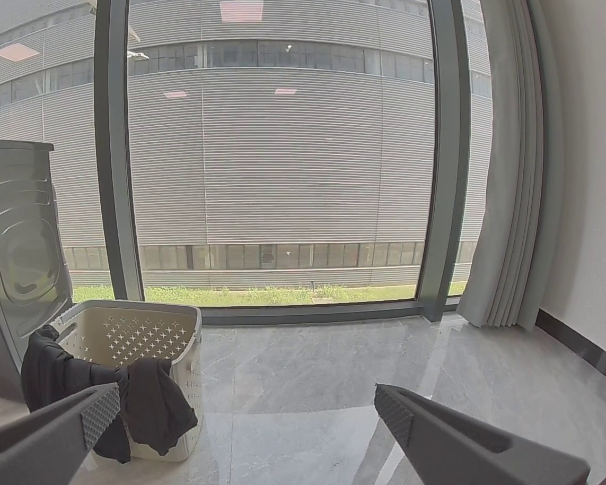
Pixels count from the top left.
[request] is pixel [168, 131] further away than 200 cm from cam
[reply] no
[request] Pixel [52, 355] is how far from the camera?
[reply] 38.4 cm
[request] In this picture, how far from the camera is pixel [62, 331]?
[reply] 50.5 cm
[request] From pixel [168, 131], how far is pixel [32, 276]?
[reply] 77.1 cm
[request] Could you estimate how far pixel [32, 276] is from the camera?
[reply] 59.6 cm
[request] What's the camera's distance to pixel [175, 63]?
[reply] 94.0 cm
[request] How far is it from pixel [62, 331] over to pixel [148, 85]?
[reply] 100.4 cm
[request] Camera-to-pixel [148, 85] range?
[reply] 93.8 cm
